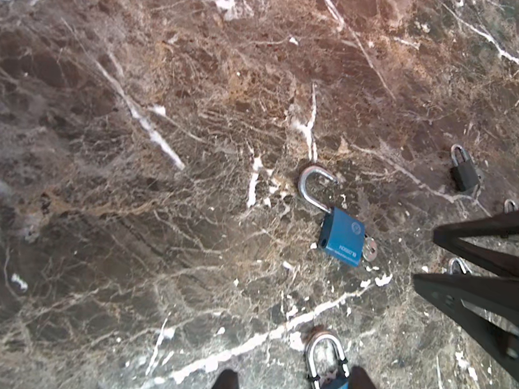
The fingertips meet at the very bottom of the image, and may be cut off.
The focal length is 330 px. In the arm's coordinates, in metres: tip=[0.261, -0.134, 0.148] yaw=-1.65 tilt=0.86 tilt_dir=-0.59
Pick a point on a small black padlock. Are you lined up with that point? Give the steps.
Small black padlock: at (464, 171)
Spot straight below the gripper: (178, 335)
Offset right in the image ≈ 0.303 m
Offset up in the image ≈ 0.145 m
Image right, in the arm's axes = (cos(yaw), sin(yaw)) = (cos(-1.65), sin(-1.65)) = (-0.079, -0.997)
Image up, in the arm's axes = (-sin(yaw), cos(yaw)) = (0.997, -0.079)
Move = offset right · image right + offset up · image up = 0.303 · (-0.079, -0.997) + 0.145 · (0.997, -0.079) = (0.121, -0.314) m
Target = tip + move = (0.261, -0.134) + (0.121, -0.314) = (0.382, -0.448) m
Length of the move = √(0.121² + (-0.314)²) = 0.337 m
Lined up (within 0.02 m)? 0.337 ≥ 0.02, so no
